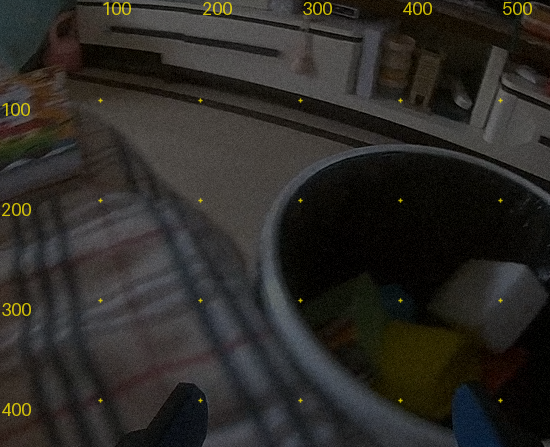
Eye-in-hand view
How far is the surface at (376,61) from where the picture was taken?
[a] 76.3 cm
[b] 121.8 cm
[b] 121.8 cm
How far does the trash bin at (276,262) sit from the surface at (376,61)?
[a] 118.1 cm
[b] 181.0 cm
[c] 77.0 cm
[a] 118.1 cm
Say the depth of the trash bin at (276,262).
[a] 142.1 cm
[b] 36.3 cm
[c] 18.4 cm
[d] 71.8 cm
[c] 18.4 cm
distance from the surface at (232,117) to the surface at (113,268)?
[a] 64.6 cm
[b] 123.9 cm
[b] 123.9 cm
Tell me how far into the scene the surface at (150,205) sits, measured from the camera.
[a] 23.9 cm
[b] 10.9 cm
[a] 23.9 cm
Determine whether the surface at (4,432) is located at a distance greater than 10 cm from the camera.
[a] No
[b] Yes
[b] Yes
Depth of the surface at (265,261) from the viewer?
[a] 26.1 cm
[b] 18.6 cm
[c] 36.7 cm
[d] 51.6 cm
[b] 18.6 cm
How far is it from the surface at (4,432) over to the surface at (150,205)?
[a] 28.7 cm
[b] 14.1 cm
[b] 14.1 cm
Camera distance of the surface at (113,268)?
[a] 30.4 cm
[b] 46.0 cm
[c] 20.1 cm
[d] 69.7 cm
[c] 20.1 cm
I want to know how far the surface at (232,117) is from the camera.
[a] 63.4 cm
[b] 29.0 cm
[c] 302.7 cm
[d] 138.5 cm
[d] 138.5 cm
